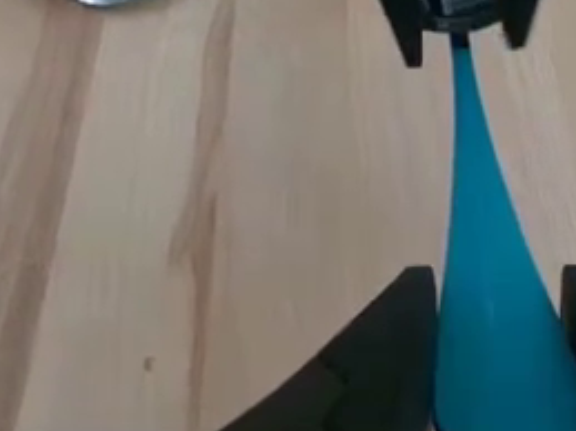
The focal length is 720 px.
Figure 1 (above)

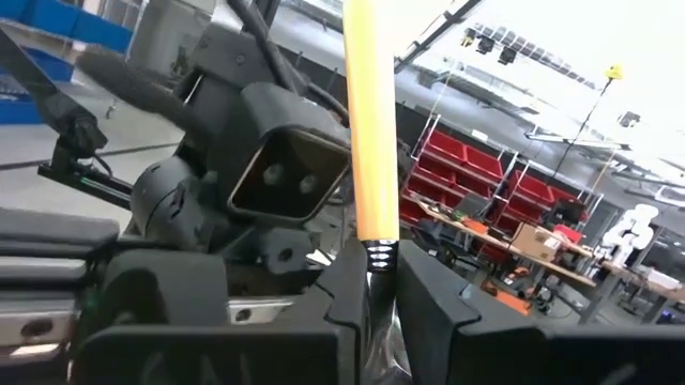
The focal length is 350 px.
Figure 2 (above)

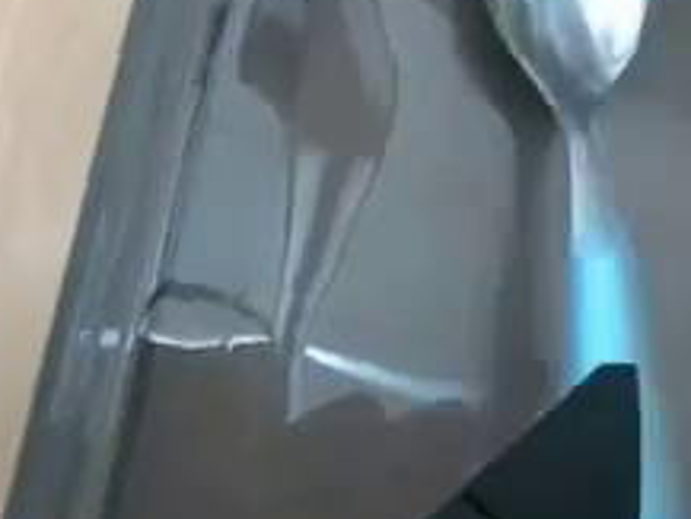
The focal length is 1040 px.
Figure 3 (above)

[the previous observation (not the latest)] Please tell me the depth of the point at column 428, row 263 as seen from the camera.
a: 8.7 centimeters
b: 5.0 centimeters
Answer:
a
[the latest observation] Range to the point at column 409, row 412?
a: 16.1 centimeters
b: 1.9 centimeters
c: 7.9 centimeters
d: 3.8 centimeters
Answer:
a
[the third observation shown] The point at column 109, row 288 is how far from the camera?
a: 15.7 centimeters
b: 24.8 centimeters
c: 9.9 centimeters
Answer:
a
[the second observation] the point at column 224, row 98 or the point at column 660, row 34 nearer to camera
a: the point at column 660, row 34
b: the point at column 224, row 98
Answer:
b
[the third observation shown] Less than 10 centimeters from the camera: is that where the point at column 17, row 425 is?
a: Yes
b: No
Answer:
b
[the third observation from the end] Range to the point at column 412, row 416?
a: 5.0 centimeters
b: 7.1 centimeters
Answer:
b
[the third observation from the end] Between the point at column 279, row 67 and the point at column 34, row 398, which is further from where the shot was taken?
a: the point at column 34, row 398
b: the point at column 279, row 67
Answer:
b
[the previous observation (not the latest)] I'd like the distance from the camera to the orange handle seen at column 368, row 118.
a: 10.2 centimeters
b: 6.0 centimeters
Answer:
a
